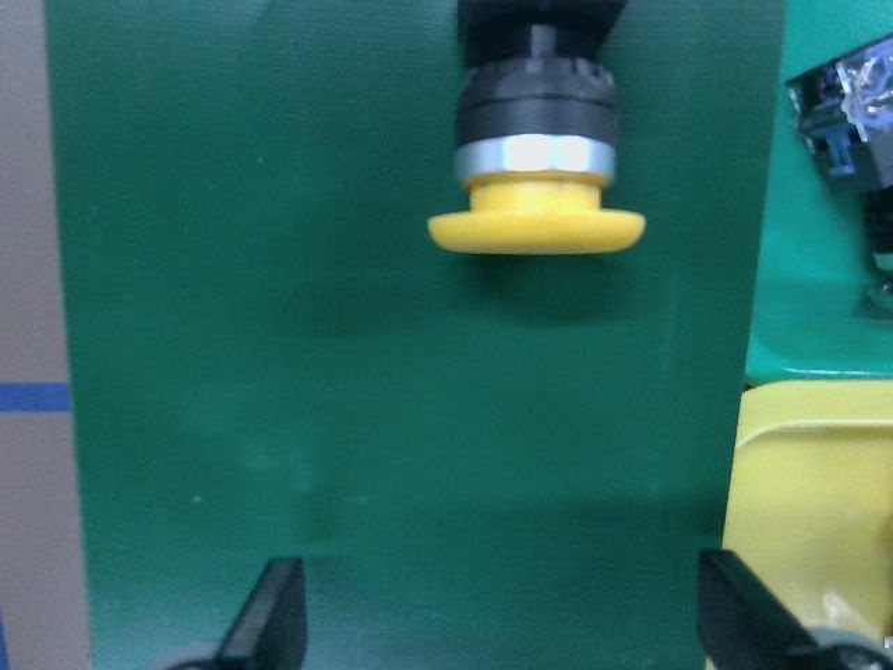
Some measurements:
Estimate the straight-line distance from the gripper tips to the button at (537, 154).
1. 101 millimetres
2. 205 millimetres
1
